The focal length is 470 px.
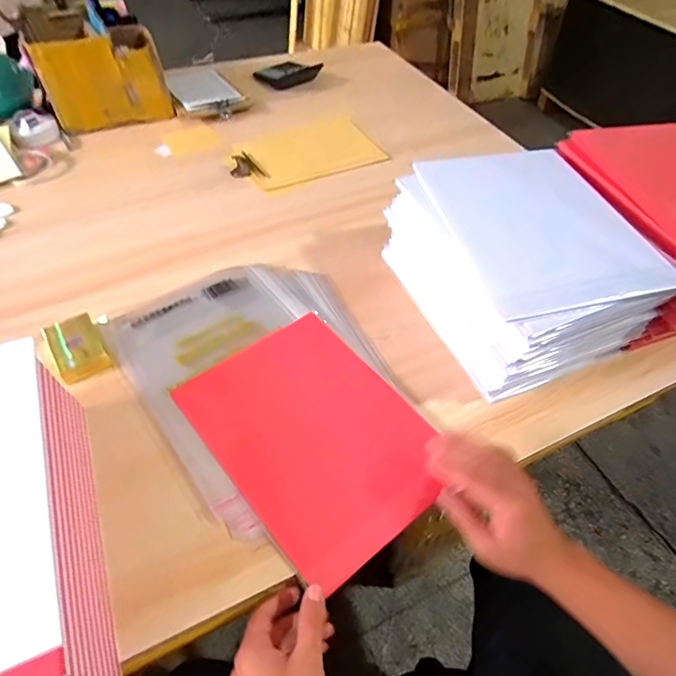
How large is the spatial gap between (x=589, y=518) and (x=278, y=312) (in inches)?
43.05

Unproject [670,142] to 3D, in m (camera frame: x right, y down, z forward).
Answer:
(0.524, -0.307, 0.733)

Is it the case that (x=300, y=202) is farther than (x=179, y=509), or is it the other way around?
(x=300, y=202)

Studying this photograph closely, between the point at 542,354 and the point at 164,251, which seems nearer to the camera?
the point at 542,354

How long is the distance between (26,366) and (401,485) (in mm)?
386

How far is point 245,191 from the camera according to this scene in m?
0.86

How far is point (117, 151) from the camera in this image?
946 mm

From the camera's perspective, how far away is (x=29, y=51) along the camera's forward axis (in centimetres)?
88.1

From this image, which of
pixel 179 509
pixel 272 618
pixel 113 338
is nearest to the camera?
pixel 272 618

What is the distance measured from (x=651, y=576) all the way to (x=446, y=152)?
3.855ft

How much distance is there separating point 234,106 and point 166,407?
0.72 metres

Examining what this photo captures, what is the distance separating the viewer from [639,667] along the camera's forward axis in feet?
1.20

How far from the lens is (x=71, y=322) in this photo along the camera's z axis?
2.055ft

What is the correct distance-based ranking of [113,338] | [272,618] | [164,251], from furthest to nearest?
[164,251] → [113,338] → [272,618]

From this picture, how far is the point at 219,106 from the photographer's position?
100.7 centimetres

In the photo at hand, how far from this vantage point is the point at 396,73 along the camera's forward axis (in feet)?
3.83

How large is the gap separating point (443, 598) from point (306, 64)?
4.359 ft

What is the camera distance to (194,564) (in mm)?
449

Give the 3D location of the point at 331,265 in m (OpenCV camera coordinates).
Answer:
(-0.009, -0.108, 0.733)

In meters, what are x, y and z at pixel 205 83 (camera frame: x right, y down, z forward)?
(-0.295, -0.569, 1.128)

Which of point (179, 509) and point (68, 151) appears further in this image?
point (68, 151)

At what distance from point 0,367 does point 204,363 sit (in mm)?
204

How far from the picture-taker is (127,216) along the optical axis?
82.8 cm
